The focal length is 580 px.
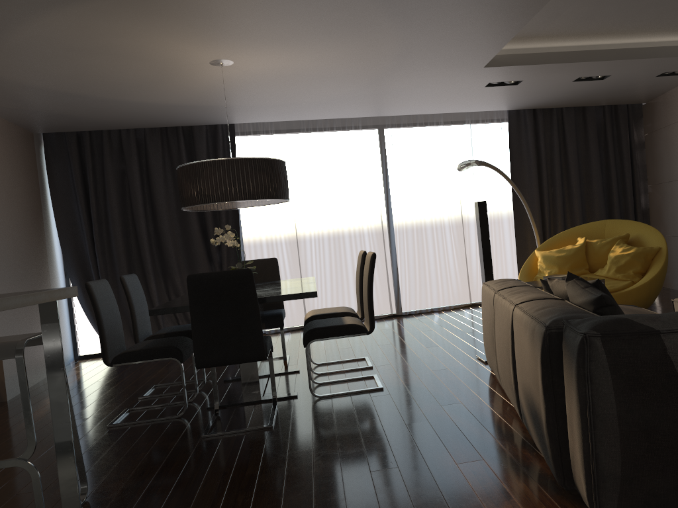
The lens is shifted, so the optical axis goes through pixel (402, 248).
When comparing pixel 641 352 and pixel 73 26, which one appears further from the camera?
pixel 73 26

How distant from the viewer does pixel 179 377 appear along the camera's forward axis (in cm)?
516

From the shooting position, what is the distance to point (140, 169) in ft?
21.7

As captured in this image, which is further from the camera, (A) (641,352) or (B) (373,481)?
(B) (373,481)

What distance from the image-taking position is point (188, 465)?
9.79 feet

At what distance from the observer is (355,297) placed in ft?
24.2

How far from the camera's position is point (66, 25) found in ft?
11.3

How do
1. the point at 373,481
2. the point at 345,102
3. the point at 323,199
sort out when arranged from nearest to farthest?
the point at 373,481
the point at 345,102
the point at 323,199

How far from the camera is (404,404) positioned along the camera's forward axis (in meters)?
3.68

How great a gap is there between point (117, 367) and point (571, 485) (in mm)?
5116

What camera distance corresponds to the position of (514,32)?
439 centimetres

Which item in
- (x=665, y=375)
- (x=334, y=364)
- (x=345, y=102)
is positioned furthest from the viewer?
(x=345, y=102)

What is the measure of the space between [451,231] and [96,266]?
168 inches

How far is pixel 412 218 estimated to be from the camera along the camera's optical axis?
297 inches

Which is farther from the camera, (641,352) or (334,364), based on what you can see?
(334,364)

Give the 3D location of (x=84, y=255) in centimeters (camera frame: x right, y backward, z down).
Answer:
(-359, -657, 8)

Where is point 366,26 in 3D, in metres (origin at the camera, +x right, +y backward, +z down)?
(-0.25, -3.96, -1.51)

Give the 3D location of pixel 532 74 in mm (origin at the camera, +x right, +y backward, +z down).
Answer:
(1263, -5697, -1702)

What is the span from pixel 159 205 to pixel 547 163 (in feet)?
16.0

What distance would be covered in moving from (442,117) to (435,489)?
19.4 ft

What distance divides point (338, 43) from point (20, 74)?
2320 millimetres

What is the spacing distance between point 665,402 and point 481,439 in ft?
3.96

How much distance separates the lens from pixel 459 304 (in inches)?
305
